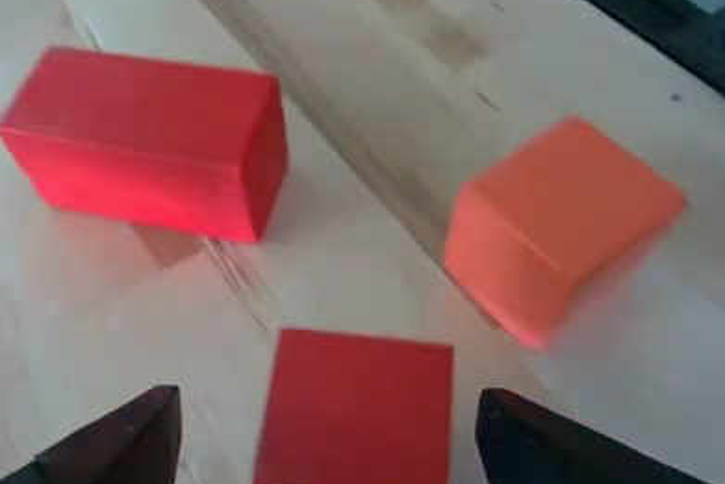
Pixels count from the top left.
A straight line from the orange cube at <560, 225> to the red bar at <147, 141> would be 9 centimetres long.
At its longest, the orange cube at <560, 225> measures roughly 4 centimetres.
The orange cube at <560, 225> has a width of 3 centimetres.
From the viewpoint of this photo, the orange cube at <560, 225> is 11 centimetres away.
Depth comparison of the small red cube at <355, 431> and the red bar at <147, 141>: the farther is the red bar.
